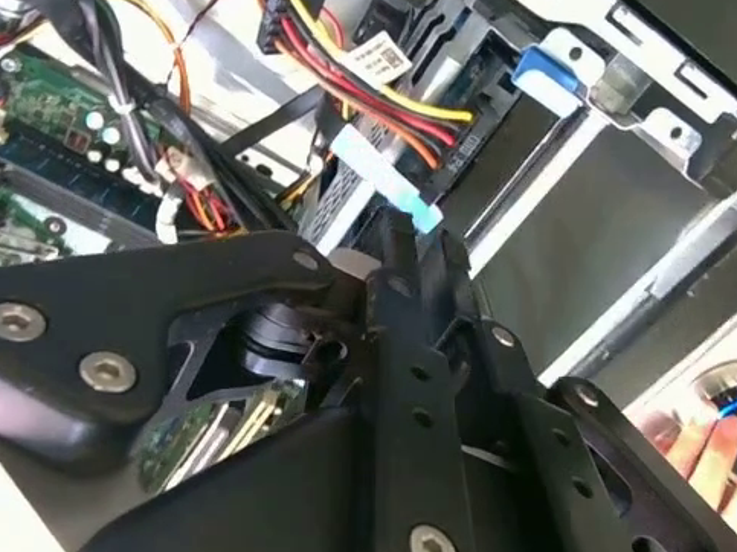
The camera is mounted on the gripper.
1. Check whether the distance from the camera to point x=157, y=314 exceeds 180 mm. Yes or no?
no
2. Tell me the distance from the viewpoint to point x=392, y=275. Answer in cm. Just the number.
12.2
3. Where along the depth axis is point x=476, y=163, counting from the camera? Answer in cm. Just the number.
16.5
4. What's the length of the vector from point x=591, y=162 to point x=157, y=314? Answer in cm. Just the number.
22.7
